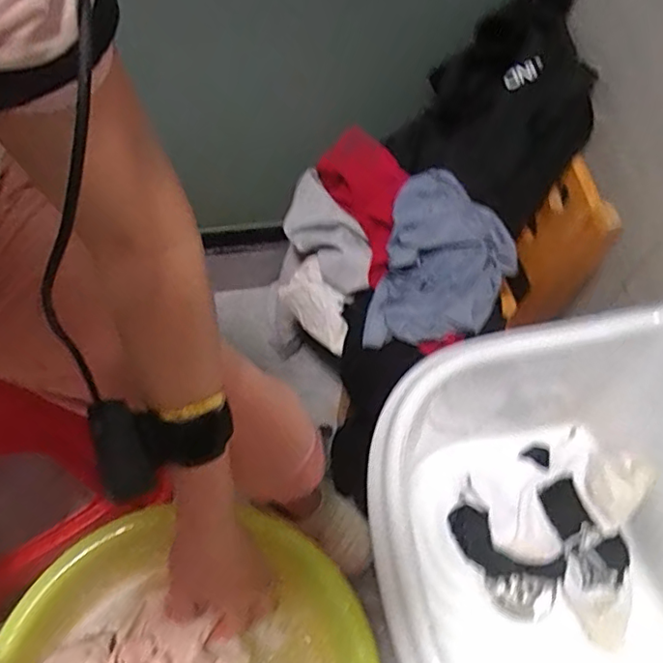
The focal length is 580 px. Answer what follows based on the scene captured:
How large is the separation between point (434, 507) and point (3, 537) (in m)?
0.64

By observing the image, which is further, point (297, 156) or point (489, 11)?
point (297, 156)

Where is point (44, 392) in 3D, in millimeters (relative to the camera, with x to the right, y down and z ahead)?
(-258, 55, 519)

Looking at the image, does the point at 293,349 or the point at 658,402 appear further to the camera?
the point at 293,349

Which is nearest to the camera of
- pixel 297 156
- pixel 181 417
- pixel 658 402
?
pixel 181 417

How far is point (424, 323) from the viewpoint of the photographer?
725 mm

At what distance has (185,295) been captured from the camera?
372mm

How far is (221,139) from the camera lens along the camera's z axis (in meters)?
1.00

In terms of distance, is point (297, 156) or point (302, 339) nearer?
point (297, 156)

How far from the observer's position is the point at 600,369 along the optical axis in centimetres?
67.4

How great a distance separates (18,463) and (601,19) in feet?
3.42

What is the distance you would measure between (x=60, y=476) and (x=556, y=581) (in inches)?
29.42

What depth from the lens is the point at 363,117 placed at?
0.86 meters

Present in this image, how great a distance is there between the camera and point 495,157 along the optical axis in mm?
753

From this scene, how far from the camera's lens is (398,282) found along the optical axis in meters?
0.75

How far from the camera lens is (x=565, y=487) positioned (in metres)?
0.67

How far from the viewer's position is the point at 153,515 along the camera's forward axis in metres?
0.59

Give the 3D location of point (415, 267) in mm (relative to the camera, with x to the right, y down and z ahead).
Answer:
(106, -82, 734)

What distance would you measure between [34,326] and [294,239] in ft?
1.36

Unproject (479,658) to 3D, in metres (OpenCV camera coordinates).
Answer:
(0.168, 0.371, 0.655)

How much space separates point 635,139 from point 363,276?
0.34m

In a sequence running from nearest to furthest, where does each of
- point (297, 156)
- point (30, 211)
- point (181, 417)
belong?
point (181, 417) → point (30, 211) → point (297, 156)

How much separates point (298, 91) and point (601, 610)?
801mm
